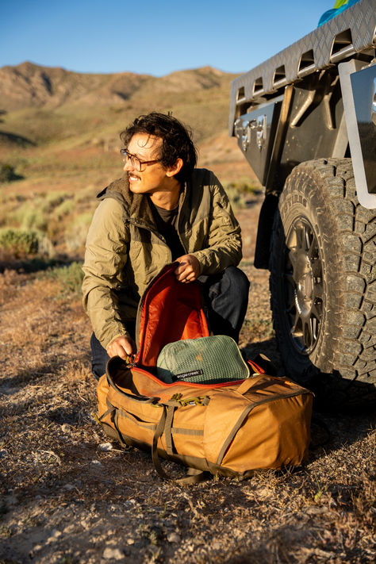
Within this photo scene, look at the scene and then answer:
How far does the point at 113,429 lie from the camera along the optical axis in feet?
7.88

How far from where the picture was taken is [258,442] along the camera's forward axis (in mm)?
1919

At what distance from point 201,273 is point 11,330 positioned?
2.48m

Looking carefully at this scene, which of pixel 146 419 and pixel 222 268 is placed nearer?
pixel 146 419

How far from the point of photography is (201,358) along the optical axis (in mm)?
2479

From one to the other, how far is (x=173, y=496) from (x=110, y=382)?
0.63 meters

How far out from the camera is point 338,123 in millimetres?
2801

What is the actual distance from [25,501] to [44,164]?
40482 mm

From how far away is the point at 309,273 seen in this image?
2705 millimetres

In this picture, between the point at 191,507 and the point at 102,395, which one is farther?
the point at 102,395

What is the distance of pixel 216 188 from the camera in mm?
3152

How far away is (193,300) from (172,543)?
57.5 inches

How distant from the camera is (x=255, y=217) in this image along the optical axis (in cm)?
1202

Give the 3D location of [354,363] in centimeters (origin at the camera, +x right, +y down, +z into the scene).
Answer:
(75, 37, 232)

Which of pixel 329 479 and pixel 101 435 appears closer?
pixel 329 479

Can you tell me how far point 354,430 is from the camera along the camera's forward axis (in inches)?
96.7

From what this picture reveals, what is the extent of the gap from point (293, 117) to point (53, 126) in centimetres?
7874

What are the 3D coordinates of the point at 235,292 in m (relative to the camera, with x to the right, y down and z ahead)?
(0.28, 0.06, 3.00)

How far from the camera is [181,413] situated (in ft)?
6.82

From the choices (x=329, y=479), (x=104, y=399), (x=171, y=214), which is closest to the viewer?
(x=329, y=479)

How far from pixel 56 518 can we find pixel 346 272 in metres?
1.50

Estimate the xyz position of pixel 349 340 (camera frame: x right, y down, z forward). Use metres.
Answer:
(0.72, 0.26, 2.29)

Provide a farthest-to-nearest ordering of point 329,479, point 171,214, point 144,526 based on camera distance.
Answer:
point 171,214 → point 329,479 → point 144,526
